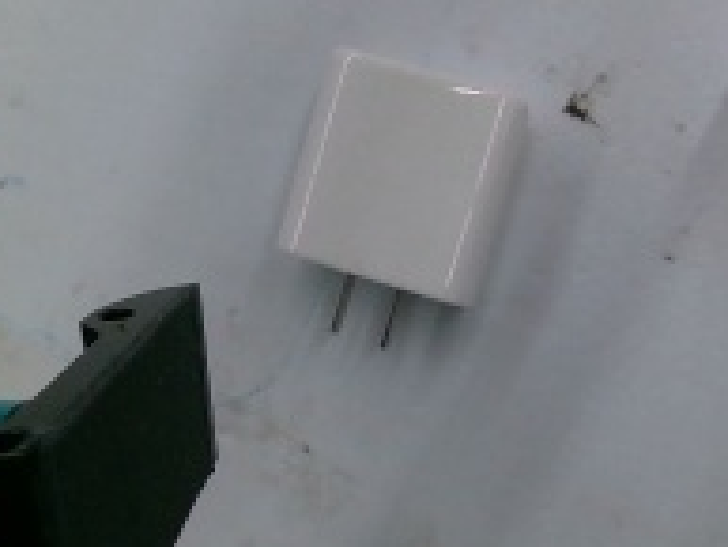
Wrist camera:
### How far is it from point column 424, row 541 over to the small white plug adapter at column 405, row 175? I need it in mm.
Best guess: 93 millimetres.

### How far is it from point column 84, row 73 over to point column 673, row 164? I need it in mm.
Best guess: 156 millimetres.

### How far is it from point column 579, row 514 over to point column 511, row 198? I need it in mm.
Best guess: 81 millimetres.

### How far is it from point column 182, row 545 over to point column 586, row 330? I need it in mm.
Best guess: 121 millimetres.

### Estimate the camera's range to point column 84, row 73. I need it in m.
About 0.23 metres from the camera.

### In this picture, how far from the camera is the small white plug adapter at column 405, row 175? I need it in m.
Its depth is about 0.20 metres.

